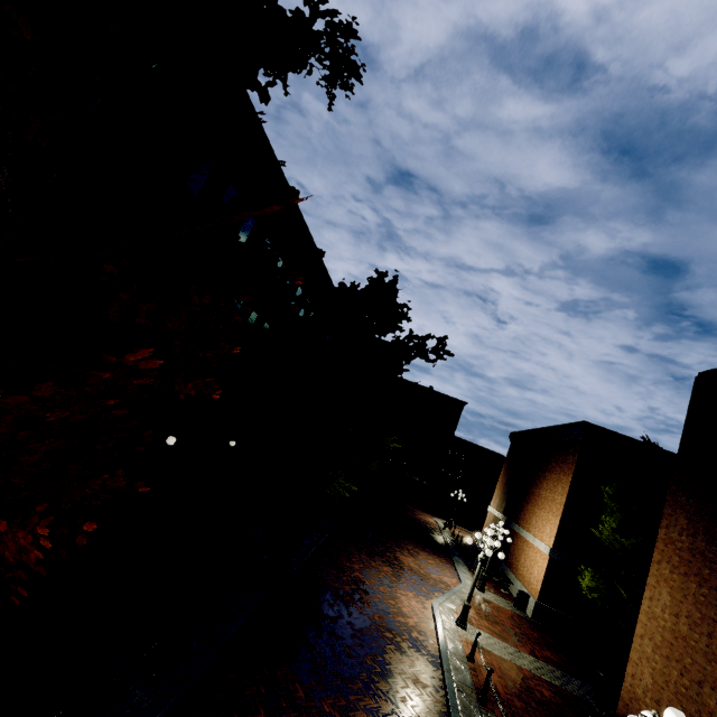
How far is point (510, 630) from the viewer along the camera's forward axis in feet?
50.4

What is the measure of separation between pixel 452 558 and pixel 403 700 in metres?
16.3

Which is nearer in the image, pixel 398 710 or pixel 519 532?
pixel 398 710

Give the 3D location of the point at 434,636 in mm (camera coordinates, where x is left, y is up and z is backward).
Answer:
(-2591, -9537, -12281)

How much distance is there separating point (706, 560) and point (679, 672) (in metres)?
3.00

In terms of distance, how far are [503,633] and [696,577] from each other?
7753 mm

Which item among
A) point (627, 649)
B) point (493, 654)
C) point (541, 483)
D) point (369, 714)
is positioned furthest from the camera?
point (541, 483)

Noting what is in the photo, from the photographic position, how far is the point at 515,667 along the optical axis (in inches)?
484

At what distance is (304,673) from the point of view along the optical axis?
8.11 m

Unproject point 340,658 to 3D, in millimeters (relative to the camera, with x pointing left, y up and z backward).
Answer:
(472, -7654, -9156)

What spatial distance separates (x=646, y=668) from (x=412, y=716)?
772cm

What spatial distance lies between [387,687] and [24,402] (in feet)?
34.2

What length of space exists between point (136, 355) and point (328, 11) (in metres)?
4.25

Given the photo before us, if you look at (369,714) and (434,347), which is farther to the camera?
(434,347)

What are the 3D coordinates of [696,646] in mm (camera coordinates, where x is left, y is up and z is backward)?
(-8840, -7550, -9383)

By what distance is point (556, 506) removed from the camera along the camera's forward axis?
64.9 ft

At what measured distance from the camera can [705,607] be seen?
375 inches

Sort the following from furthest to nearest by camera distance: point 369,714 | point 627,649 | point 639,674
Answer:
point 627,649 > point 639,674 > point 369,714

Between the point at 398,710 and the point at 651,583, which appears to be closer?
the point at 398,710

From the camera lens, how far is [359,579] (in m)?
14.4

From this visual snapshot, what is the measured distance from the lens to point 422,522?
3212cm

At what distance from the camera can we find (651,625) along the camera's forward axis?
11.0 m

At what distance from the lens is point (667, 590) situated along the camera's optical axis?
10.9 metres
